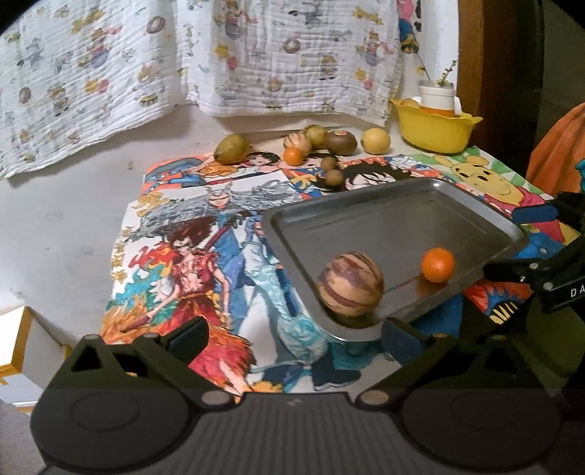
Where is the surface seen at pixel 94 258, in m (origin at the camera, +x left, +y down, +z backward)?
(0.507, 0.014, -0.545)

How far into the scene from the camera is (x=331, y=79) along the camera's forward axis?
481 mm

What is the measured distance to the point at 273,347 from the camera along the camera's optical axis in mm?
195

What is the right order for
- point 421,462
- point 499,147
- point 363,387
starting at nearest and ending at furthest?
point 421,462, point 363,387, point 499,147

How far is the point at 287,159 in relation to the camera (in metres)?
0.458

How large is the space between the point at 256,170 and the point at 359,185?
0.183m

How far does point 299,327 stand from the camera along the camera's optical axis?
208mm

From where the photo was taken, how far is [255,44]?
386mm

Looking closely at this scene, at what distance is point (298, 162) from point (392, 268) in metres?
0.287

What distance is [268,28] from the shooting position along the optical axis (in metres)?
0.377

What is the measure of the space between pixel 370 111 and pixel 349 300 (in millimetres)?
527

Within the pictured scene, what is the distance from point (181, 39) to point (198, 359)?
51.1cm

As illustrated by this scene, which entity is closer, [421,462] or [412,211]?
[421,462]

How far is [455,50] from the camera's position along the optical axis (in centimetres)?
46.4

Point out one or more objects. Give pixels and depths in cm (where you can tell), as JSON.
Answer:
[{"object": "small orange", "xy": [438, 265], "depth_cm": 21.5}, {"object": "colourful cartoon cloth", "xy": [190, 263], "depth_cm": 26.5}, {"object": "striped round fruit", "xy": [350, 283], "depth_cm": 18.4}, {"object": "metal tray", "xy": [475, 205], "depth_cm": 32.5}, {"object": "white box", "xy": [22, 351]}, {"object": "pear", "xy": [231, 148], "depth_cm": 45.7}]

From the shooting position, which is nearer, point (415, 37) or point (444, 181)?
point (444, 181)

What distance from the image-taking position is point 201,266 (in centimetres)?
26.5

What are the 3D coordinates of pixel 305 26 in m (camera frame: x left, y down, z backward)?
(-0.020, -0.447, -0.393)
